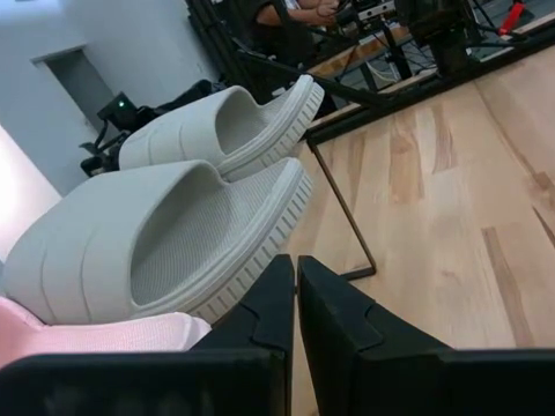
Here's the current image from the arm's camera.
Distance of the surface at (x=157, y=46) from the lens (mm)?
4517 millimeters
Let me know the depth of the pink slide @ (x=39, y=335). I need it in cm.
16.3 centimeters
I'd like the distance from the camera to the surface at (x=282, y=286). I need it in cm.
8.2 centimeters
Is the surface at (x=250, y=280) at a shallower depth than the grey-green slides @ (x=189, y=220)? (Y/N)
Y
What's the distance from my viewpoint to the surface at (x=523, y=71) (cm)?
57.2 centimeters
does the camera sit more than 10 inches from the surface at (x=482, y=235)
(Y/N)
Y
